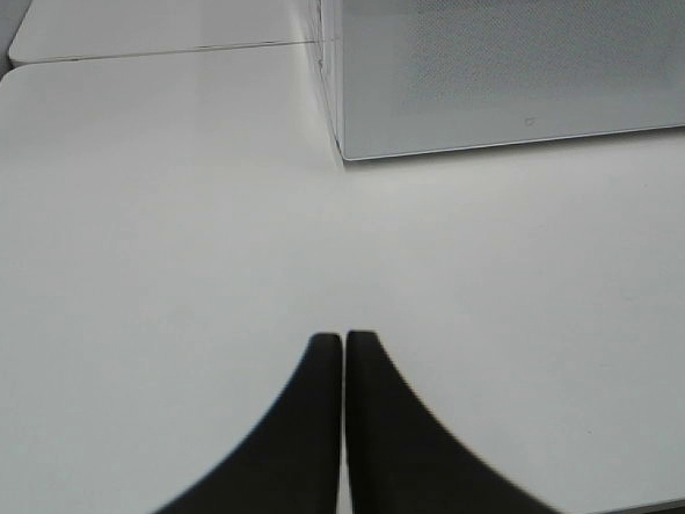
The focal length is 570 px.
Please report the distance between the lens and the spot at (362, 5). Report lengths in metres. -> Estimated at 0.397 m.
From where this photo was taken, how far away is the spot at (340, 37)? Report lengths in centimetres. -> Depth: 42.4 cm.
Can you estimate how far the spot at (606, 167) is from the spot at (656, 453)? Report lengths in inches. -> Close to 9.9 in.
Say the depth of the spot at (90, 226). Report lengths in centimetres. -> I'd say 48.4 cm.
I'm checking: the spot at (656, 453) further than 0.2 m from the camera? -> Yes.
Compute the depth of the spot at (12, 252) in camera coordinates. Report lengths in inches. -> 18.4 in from the camera.
